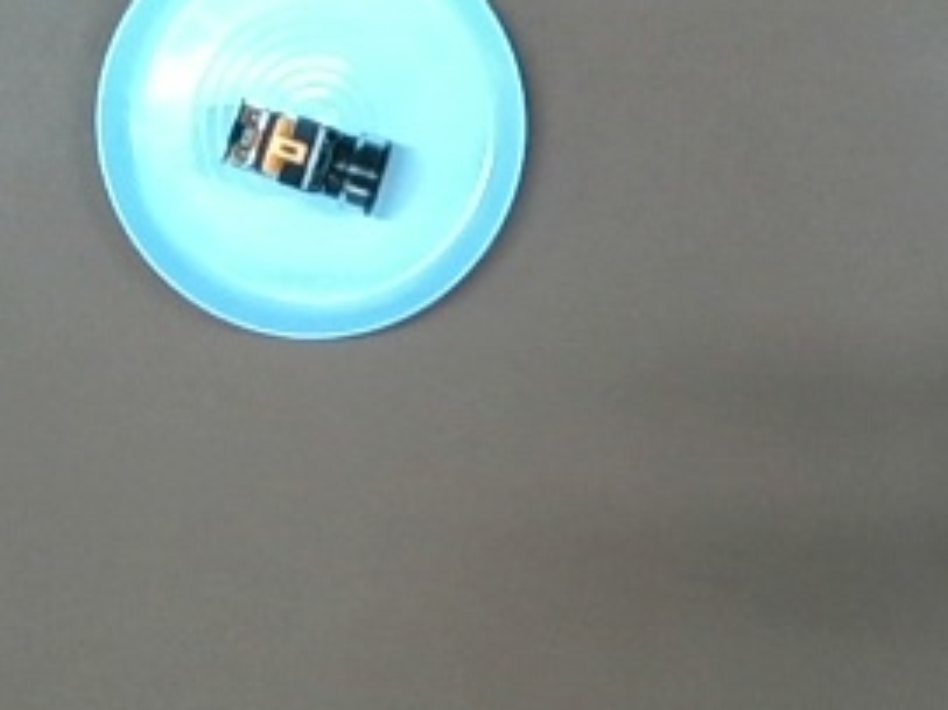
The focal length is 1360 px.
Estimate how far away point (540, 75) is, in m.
0.611
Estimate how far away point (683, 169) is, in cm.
61.7
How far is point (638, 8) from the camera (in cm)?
61.0
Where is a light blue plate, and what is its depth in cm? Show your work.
Pixel: (334, 19)
Edges: (96, 124), (526, 124)
Apparent span = 526 − 96 = 430 px
Actual span ≈ 18.8 cm
Distance from the camera = focal length × actual span ÷ apparent span = 1360 × 18.8 ÷ 430 = 59.5 cm
